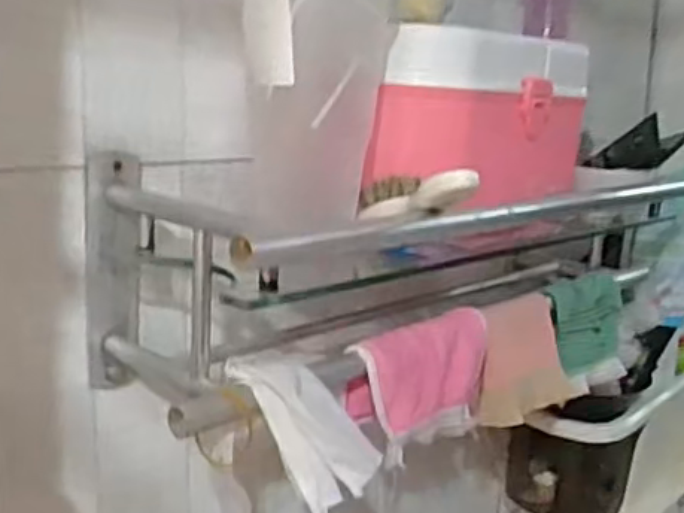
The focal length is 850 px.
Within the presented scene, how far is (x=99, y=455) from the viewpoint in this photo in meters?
0.589

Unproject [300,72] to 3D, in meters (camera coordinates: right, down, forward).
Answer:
(-0.026, -0.117, 0.542)

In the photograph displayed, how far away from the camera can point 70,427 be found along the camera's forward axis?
56.8 centimetres

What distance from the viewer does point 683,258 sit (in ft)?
3.254

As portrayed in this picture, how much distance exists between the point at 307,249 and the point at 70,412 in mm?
222

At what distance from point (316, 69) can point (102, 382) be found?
25.5 centimetres

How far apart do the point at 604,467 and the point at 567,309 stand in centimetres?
23.1

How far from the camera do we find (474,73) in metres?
0.602

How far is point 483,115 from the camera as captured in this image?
62.7cm

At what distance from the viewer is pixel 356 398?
0.592 m

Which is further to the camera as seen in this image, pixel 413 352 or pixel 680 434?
pixel 680 434

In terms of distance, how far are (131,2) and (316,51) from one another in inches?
5.27

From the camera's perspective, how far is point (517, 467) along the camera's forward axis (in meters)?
0.936

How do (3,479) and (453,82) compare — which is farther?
(453,82)

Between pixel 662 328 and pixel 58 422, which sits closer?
pixel 58 422

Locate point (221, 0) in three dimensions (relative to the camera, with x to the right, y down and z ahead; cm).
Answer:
(-8.4, -17.8, 59.3)

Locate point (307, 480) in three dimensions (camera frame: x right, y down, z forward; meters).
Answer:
(-0.020, 0.129, 0.485)

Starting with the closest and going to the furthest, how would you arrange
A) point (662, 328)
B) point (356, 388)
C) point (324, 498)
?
1. point (324, 498)
2. point (356, 388)
3. point (662, 328)

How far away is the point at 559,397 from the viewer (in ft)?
2.358

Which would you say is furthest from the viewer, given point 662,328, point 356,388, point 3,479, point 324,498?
point 662,328

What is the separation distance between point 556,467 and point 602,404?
0.096 meters

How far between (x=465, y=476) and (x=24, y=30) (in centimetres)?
64.6

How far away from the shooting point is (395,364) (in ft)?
1.930
